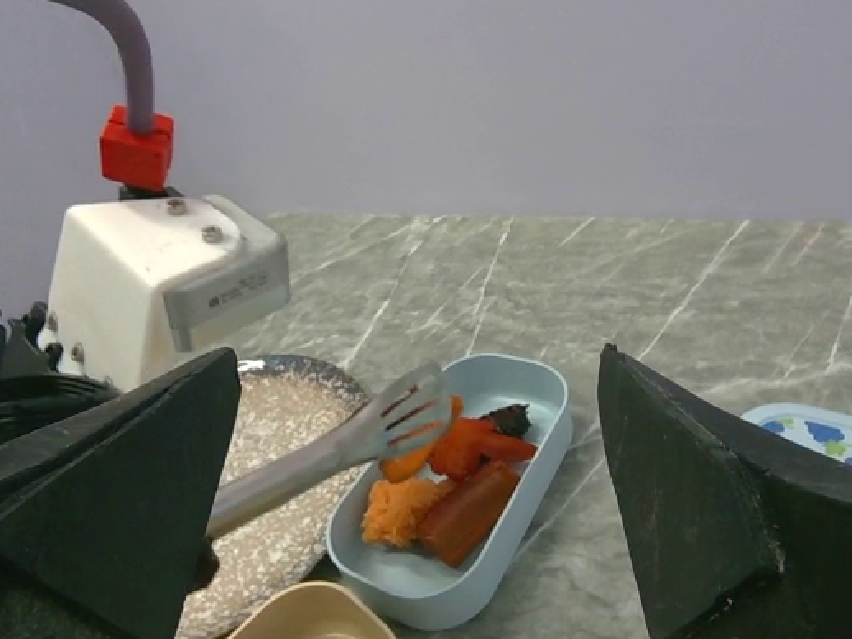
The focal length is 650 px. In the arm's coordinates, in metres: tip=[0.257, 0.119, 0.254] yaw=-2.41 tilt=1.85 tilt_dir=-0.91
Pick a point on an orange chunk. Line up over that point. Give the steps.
Orange chunk: at (407, 465)
Going straight down, the gripper lands: below the image
Gap right in the image ~ -0.059 m
Gap up in the image ~ 0.128 m
Image right, in the arm's axes = (cos(yaw), sin(yaw)) = (cos(-2.41), sin(-2.41)) = (-0.744, -0.668)
Image up, in the arm's axes = (-sin(yaw), cos(yaw)) = (0.668, -0.744)
Move = gap right * image right + gap up * image up = -0.059 * (-0.744, -0.668) + 0.128 * (0.668, -0.744) = (0.129, -0.056) m
New position = tip + move = (0.257, 0.119) + (0.129, -0.056) = (0.386, 0.063) m
Length of the move = sqrt(0.129**2 + (-0.056)**2) = 0.141 m
Lined up to begin with (within 0.02 m)? 0.141 >= 0.02, so no
